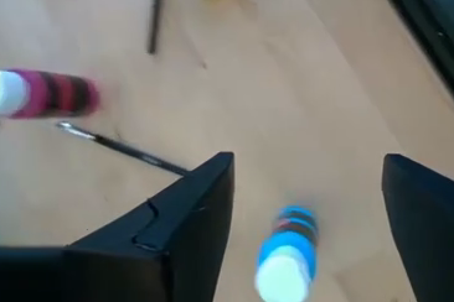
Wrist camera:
what move, relative to the hand itself, reaches the blue paint bottle at x=285, y=254
Round it. Use a full sentence.

Along the gripper's own axes, the blue paint bottle at x=285, y=254 is offset from the fingertips by 0 cm to the left, 9 cm down and 8 cm forward.

